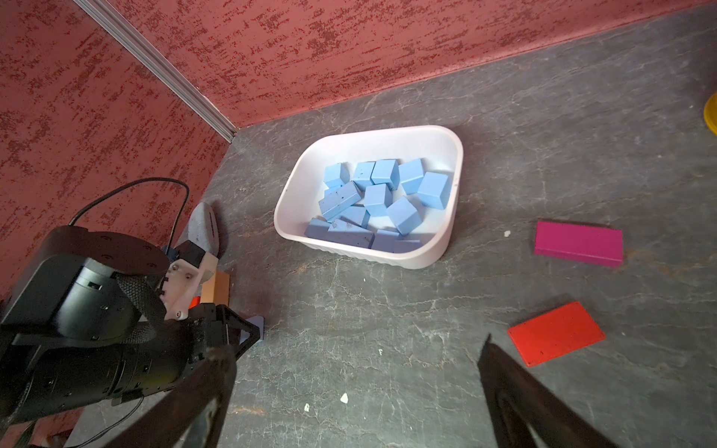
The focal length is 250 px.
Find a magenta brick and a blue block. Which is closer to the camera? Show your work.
Magenta brick: at (579, 243), depth ~ 22.7 cm
Blue block: at (434, 190), depth ~ 30.0 cm
Compare the depths: 22.7 < 30.0
Closer: magenta brick
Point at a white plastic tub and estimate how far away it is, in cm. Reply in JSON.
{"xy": [431, 143], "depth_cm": 31.8}
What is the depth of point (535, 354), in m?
0.206
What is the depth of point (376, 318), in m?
0.293
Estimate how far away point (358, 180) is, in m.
0.367
